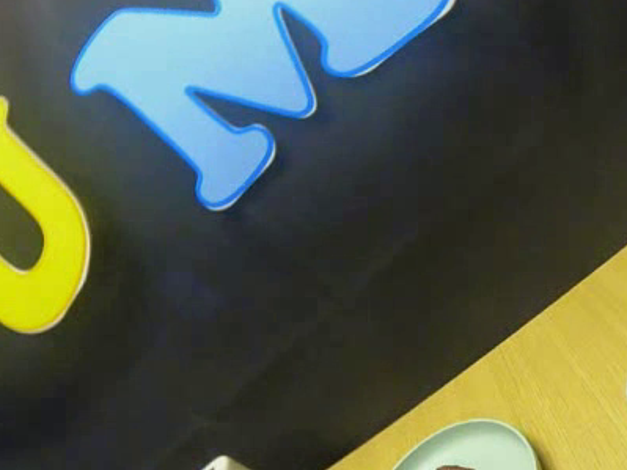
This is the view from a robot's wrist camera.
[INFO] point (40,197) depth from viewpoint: 55.6 cm
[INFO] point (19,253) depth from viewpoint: 58.3 cm
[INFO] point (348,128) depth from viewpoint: 47.8 cm
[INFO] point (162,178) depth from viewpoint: 52.4 cm
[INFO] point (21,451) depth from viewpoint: 66.3 cm
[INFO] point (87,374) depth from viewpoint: 61.0 cm
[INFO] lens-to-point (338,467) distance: 60.3 cm
